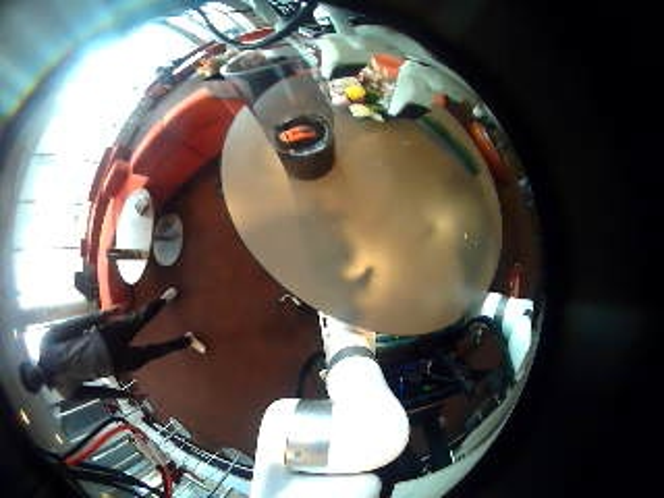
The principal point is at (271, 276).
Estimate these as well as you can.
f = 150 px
Input: How far off is the spot at (360,239) from the spot at (154,289)? Answer in inches. Digits only.
Output: 102.8
Input: Between the spot at (360,239) and the spot at (154,289), which is further from where the shot was taken?
Output: spot at (154,289)
Input: whether the spot at (247,351) is farther from the viewer than the spot at (370,179)
(Y/N)
Output: Y.
Input: Of the spot at (380,218) and the spot at (212,347), which is a longer way from the camera?
Output: spot at (212,347)
Input: Range to the spot at (328,245)? Answer in inches. Digits only.
Output: 12.1
Input: I want to know how far the spot at (380,218) is from the spot at (370,179). Answer in inches. Digits only.
Output: 3.7
